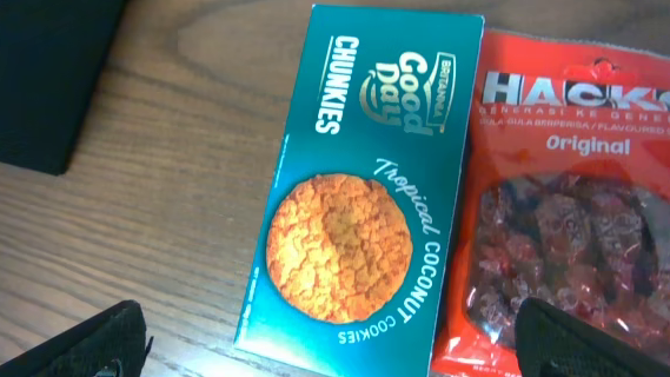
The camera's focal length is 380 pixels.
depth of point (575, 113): 0.17 m.
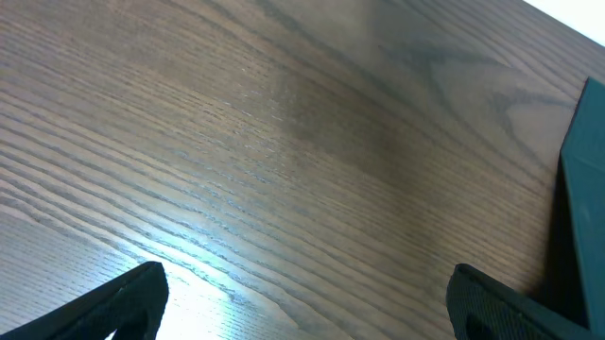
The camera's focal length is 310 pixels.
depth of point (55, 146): 0.23 m.
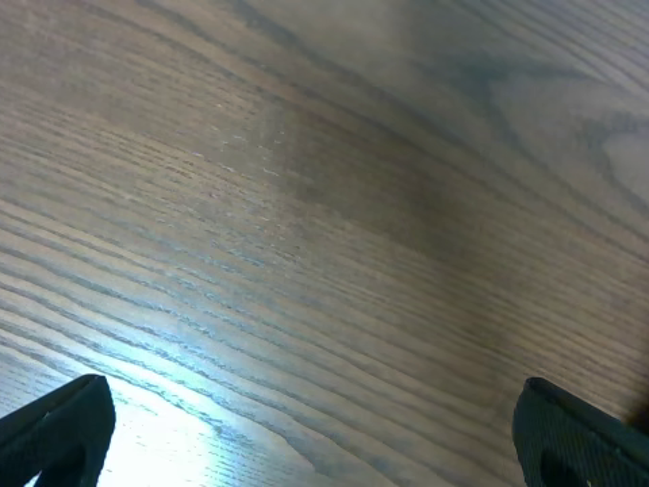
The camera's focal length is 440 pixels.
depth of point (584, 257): 0.28 m.
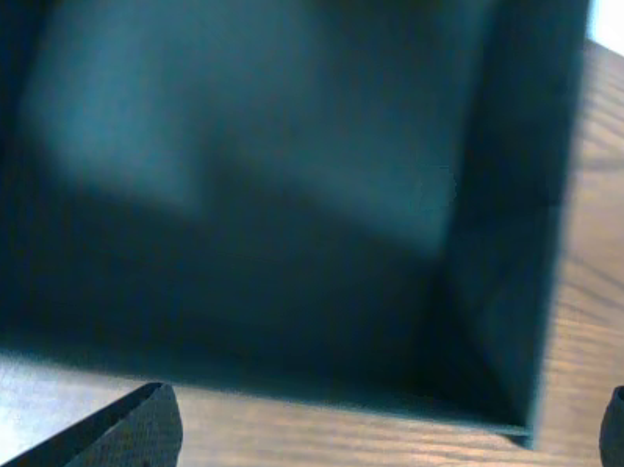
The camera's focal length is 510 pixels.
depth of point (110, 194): 0.20 m.
